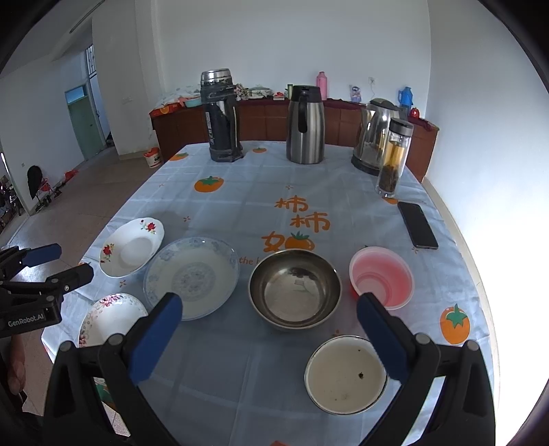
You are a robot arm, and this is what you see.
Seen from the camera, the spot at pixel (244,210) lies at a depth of 49.6 centimeters.
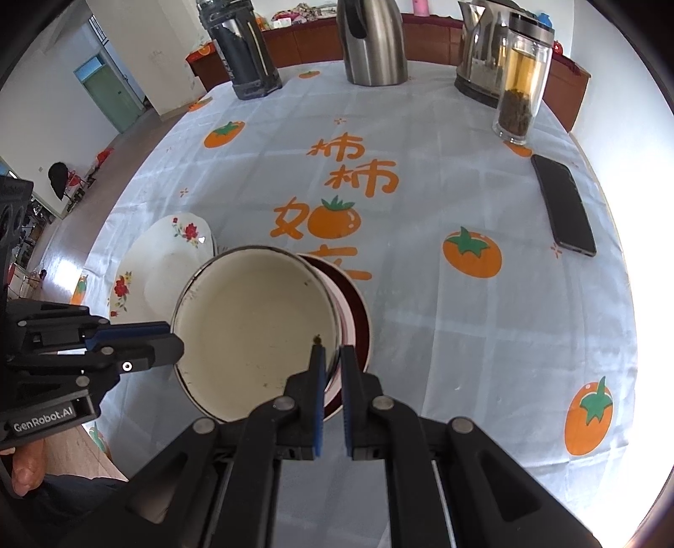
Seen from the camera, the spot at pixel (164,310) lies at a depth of 25.4 centimeters.
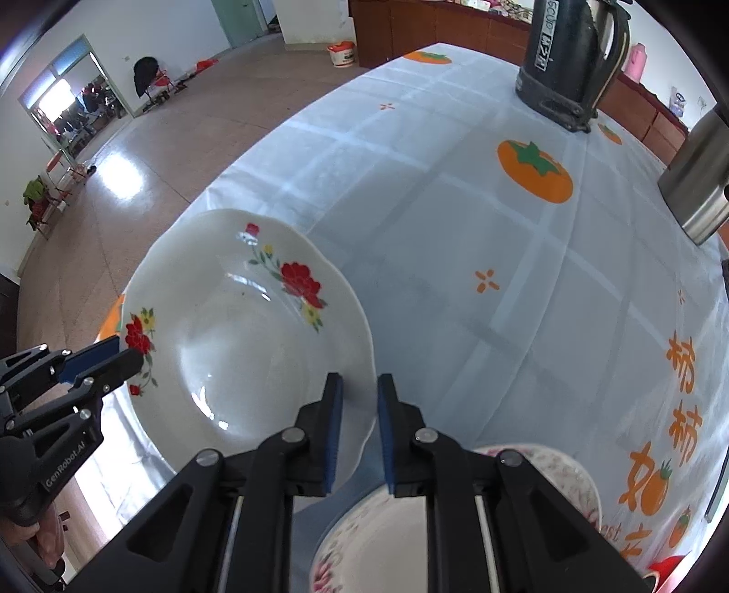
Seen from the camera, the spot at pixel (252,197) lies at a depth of 23.6 centimeters.
